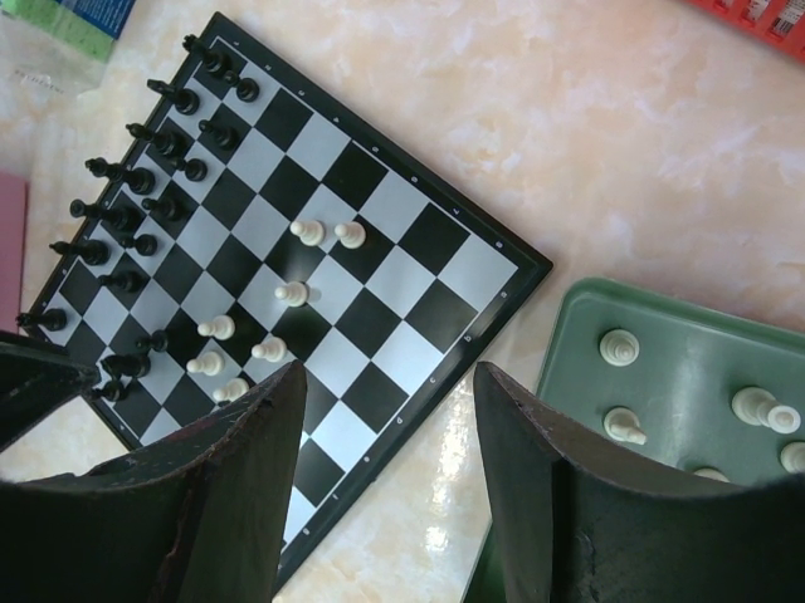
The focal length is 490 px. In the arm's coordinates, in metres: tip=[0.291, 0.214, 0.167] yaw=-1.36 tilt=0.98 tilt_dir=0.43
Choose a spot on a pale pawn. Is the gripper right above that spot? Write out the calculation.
Pale pawn: at (308, 231)
Going straight down, the gripper lands at: (466, 359)
Gap right in the picture ≈ -0.091 m
Gap up in the picture ≈ 0.074 m
Picture right, in the arm's axes = (cos(yaw), sin(yaw)) = (cos(-1.36), sin(-1.36)) = (0.209, -0.978)
Picture up, in the arm's axes = (-sin(yaw), cos(yaw)) = (0.978, 0.209)
Move = gap right × picture right + gap up × picture up = -0.091 × (0.209, -0.978) + 0.074 × (0.978, 0.209) = (0.053, 0.104) m
New position = tip + move = (0.291, 0.214) + (0.053, 0.104) = (0.344, 0.318) m
Length of the move = √(0.053² + 0.104²) = 0.117 m
Lined up (within 0.02 m)? 0.117 ≥ 0.02, so no
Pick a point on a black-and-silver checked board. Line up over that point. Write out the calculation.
Black-and-silver checked board: at (406, 308)
Going straight down, the gripper lands at: (466, 359)
Gap right in the picture ≈ -0.035 m
Gap up in the picture ≈ 0.029 m
Picture right, in the arm's axes = (cos(yaw), sin(yaw)) = (cos(-1.36), sin(-1.36)) = (0.209, -0.978)
Picture up, in the arm's axes = (-sin(yaw), cos(yaw)) = (0.978, 0.209)
Move = gap right × picture right + gap up × picture up = -0.035 × (0.209, -0.978) + 0.029 × (0.978, 0.209) = (0.021, 0.040) m
New position = tip + move = (0.291, 0.214) + (0.021, 0.040) = (0.312, 0.254) m
Length of the move = √(0.021² + 0.040²) = 0.045 m
Lined up to begin with (within 0.02 m)? 0.045 ≥ 0.02, so no
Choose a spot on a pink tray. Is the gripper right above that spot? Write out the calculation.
Pink tray: at (13, 187)
Going straight down, the gripper lands at: (466, 359)
Gap right in the picture ≈ -0.360 m
Gap up in the picture ≈ 0.128 m
Picture right, in the arm's axes = (cos(yaw), sin(yaw)) = (cos(-1.36), sin(-1.36)) = (0.209, -0.978)
Picture up, in the arm's axes = (-sin(yaw), cos(yaw)) = (0.978, 0.209)
Move = gap right × picture right + gap up × picture up = -0.360 × (0.209, -0.978) + 0.128 × (0.978, 0.209) = (0.050, 0.379) m
New position = tip + move = (0.291, 0.214) + (0.050, 0.379) = (0.341, 0.593) m
Length of the move = √(0.050² + 0.379²) = 0.382 m
Lined up (within 0.02 m)? 0.382 ≥ 0.02, so no
